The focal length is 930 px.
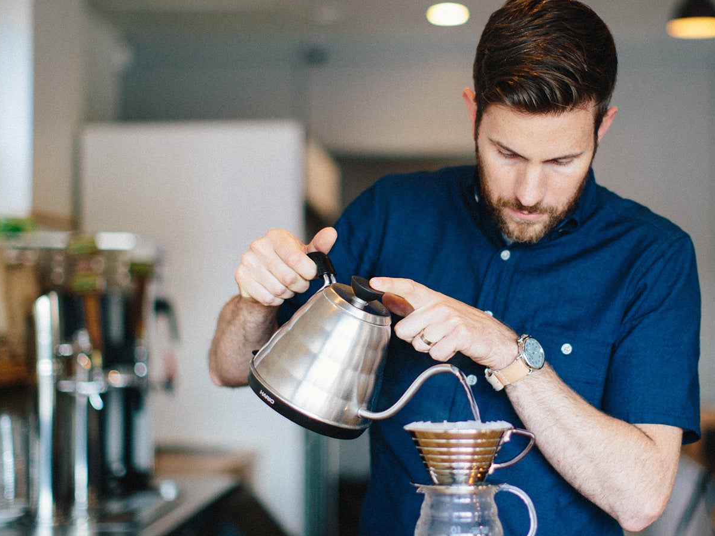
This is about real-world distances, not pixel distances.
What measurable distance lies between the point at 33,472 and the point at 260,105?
329 cm

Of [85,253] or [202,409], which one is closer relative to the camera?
[85,253]

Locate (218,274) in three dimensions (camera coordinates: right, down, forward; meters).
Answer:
(-0.57, 0.03, 3.88)

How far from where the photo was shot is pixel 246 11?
185 inches

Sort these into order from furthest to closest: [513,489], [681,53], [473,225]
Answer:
[681,53] → [473,225] → [513,489]

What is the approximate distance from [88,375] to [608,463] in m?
1.54

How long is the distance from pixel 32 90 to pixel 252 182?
0.90 m

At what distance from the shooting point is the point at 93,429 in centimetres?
239

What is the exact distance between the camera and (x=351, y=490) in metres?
5.86

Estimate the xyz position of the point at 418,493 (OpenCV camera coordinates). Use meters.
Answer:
(0.09, 0.35, 1.43)

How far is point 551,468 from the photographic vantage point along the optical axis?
134cm

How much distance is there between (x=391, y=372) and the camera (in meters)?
1.46

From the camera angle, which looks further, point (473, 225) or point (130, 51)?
point (130, 51)

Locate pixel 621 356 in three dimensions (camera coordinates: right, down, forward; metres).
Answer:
(0.39, 0.13, 1.33)

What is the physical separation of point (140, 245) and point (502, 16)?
7.98 feet

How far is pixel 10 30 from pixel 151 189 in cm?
80

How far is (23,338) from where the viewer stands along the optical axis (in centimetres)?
272

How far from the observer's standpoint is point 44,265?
308 cm

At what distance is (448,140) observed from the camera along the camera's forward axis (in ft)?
17.1

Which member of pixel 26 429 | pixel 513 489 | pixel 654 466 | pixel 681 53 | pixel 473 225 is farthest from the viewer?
pixel 681 53

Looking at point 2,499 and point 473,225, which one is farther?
point 2,499

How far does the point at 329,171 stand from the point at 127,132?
1311mm

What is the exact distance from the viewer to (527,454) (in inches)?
53.0
